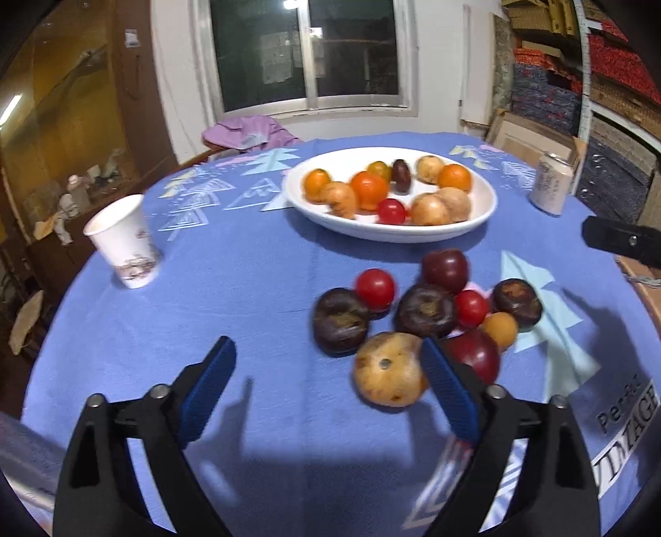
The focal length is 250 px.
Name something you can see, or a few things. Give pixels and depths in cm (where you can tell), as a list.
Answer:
- drink can (552, 184)
- paper cup (124, 244): 18.8 cm
- white oval plate (314, 211)
- tan fruit (388, 370): 11.8 cm
- plum (445, 271): 16.4 cm

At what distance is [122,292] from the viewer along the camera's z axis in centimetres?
21.5

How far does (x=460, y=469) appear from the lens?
0.303 ft

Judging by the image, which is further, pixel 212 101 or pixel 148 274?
pixel 212 101

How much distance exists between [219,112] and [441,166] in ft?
4.536

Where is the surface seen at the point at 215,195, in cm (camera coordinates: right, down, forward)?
(-17.9, -12.3, 36.7)

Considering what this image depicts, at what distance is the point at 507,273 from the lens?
0.645ft

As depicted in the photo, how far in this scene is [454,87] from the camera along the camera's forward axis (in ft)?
3.427

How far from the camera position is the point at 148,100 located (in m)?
0.789

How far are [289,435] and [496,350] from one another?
0.125 m

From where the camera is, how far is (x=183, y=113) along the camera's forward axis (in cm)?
100.6

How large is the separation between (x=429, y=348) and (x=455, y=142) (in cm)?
59.4

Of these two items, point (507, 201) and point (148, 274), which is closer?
point (148, 274)

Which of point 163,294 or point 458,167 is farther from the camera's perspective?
point 458,167

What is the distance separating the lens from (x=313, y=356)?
0.159 m

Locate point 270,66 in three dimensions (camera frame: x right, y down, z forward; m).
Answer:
(-0.308, -1.137, 1.038)

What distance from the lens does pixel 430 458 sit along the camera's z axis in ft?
0.334

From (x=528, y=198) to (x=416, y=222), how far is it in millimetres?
286
